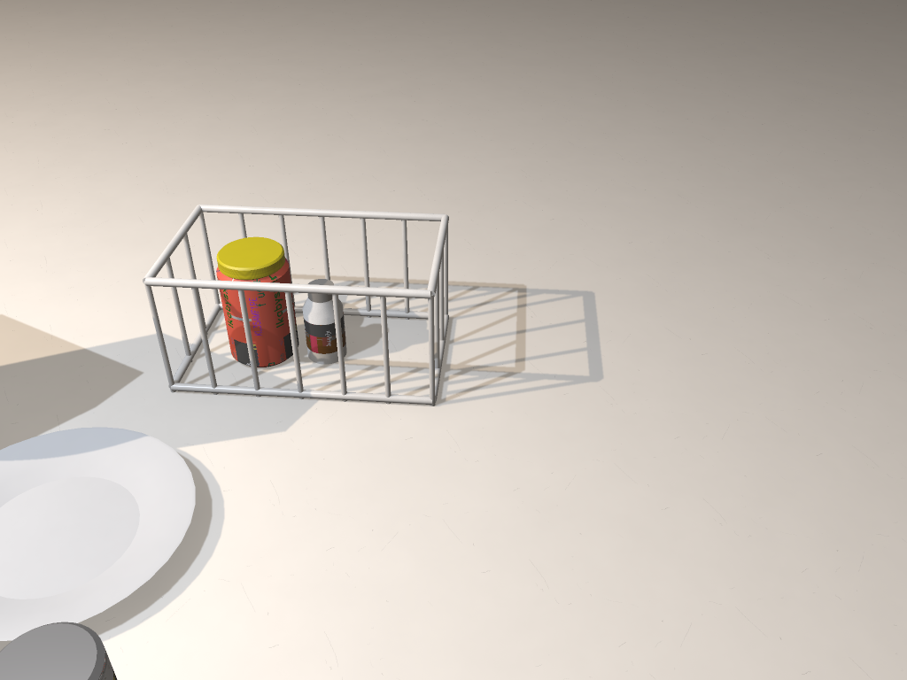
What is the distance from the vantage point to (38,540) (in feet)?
2.469

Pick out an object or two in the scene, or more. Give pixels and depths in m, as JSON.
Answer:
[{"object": "bottle", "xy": [322, 326], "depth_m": 0.942}]

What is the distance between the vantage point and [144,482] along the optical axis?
805 millimetres

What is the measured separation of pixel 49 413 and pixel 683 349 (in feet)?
2.350

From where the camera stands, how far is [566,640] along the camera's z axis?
2.214ft

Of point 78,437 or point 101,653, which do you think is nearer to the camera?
point 101,653

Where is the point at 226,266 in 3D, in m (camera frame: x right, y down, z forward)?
(-0.242, -0.079, 0.895)

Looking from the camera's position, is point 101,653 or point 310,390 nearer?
point 101,653

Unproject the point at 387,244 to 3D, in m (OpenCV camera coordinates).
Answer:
(-0.095, -0.136, 1.205)

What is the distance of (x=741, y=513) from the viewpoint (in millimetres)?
786

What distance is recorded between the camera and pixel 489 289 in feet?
3.636

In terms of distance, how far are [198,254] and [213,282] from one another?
364mm

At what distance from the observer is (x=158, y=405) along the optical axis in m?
0.912

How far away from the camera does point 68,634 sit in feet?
1.808

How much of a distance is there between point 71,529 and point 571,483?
466 mm

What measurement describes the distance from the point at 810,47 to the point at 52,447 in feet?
6.168

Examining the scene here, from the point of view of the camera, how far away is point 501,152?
4.844 ft

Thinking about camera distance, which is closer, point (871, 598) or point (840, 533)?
point (871, 598)
